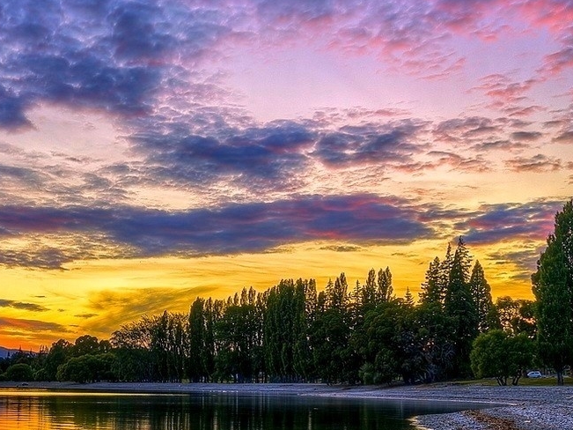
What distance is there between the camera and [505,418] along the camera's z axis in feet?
199

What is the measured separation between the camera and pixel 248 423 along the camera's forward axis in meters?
67.8

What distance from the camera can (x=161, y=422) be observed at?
229 ft

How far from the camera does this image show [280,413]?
3224 inches
